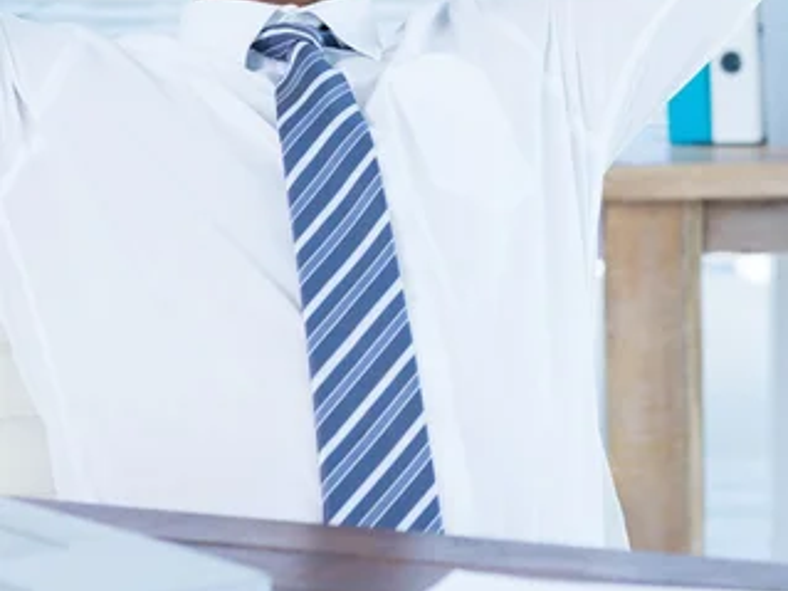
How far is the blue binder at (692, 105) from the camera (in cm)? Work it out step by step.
Edge pixels: (704, 66), (704, 145)
Actual span ≈ 10.5 cm
Span in the image = 145 - 66 = 79 px
Focal length ≈ 2220 px
Distance = focal length * actual span / span in the image = 2220 * 10.5 / 79 = 295.1 cm
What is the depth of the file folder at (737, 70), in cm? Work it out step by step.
Edge pixels: (750, 14), (756, 145)
Actual span ≈ 17.5 cm
Span in the image = sqrt((756 - 750)^2 + (145 - 14)^2) = 131 px
Distance = focal length * actual span / span in the image = 2220 * 17.5 / 131 = 296.6 cm
